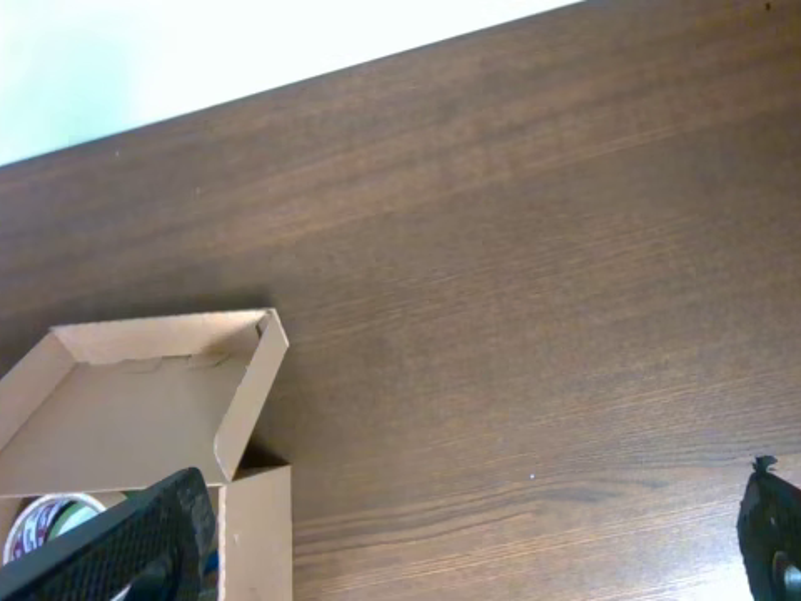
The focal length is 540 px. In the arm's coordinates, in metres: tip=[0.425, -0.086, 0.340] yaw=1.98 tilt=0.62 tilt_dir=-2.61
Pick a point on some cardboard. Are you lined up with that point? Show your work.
Cardboard: at (127, 403)
Going straight down, the gripper lands at: (515, 420)
Gap right in the picture ≈ -0.301 m
Gap up in the picture ≈ 0.010 m
Picture right, in the arm's axes = (cos(yaw), sin(yaw)) = (cos(1.98), sin(1.98)) = (-0.398, 0.917)
Picture up, in the arm's axes = (-sin(yaw), cos(yaw)) = (-0.917, -0.398)
Move = gap right * picture right + gap up * picture up = -0.301 * (-0.398, 0.917) + 0.010 * (-0.917, -0.398) = (0.111, -0.280) m
Goal = tip + move = (0.425, -0.086) + (0.111, -0.280) = (0.536, -0.366) m
Distance to move = sqrt(0.111^2 + (-0.280)^2) = 0.301 m
Lined up (within 0.02 m)? 0.301 >= 0.02, so no
